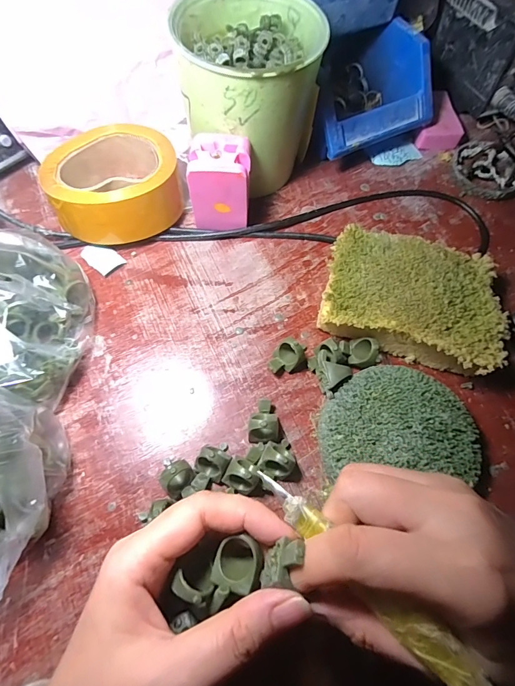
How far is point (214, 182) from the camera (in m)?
0.30
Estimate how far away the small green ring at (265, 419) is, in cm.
26.5
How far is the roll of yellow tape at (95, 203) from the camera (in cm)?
33.0
